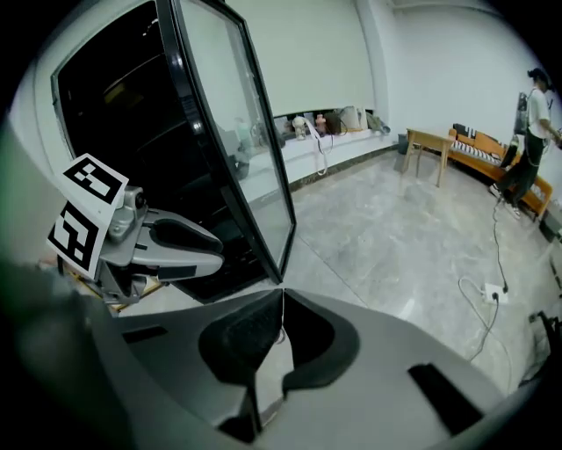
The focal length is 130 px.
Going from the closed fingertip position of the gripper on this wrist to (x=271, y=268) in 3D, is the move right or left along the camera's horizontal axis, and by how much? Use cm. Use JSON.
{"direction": "left", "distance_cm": 3.5}

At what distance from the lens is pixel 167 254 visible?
109 millimetres

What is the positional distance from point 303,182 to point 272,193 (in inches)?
29.73

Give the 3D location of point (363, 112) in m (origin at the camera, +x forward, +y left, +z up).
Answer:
(1.074, -0.902, 1.234)

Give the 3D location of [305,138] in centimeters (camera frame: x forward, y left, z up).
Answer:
(105.5, -20.1, 76.5)

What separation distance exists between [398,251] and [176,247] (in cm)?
84.7

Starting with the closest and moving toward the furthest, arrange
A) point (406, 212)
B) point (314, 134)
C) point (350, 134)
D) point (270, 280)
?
1. point (270, 280)
2. point (406, 212)
3. point (314, 134)
4. point (350, 134)

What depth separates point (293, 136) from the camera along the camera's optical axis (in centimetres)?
118.4

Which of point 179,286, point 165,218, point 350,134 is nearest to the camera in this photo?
point 165,218

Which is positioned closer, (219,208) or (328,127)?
(219,208)

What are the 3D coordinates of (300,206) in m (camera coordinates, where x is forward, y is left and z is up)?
(1.026, -0.142, 0.134)

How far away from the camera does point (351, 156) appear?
135.3 centimetres

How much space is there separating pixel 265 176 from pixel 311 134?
2.867 ft

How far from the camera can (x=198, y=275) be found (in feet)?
0.43

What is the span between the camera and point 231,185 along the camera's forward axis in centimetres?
28.0

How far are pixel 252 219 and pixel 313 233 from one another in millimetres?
527

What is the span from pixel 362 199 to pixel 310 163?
0.56m

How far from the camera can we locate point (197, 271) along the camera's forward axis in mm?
128

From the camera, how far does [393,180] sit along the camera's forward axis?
1050 millimetres

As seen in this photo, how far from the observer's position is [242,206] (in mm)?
316

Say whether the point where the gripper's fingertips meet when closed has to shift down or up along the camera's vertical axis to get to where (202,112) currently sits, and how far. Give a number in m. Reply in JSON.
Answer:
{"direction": "up", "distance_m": 0.271}

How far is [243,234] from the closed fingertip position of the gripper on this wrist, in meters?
0.28

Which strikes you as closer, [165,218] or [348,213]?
[165,218]

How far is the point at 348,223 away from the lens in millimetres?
784

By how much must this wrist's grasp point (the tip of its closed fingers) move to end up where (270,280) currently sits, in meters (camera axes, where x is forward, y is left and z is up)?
(0.516, 0.055, -0.227)

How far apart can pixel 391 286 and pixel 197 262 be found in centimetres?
69.2
